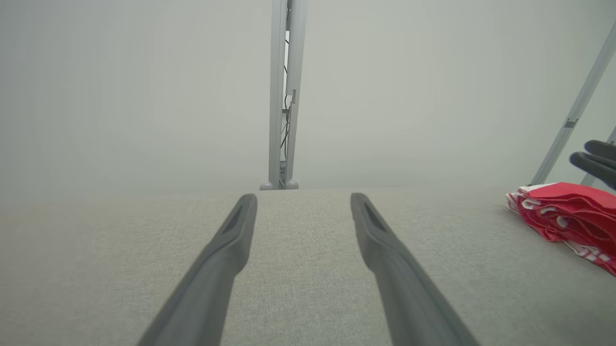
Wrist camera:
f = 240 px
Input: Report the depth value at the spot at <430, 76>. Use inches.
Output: Depth: 26 inches.
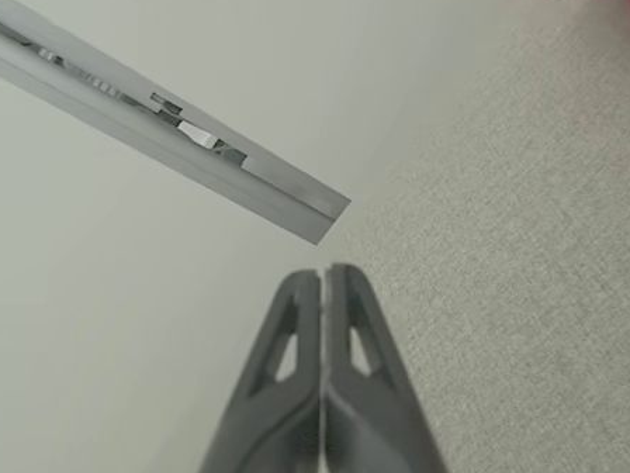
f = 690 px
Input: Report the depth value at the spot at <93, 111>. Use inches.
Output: Depth: 29 inches.
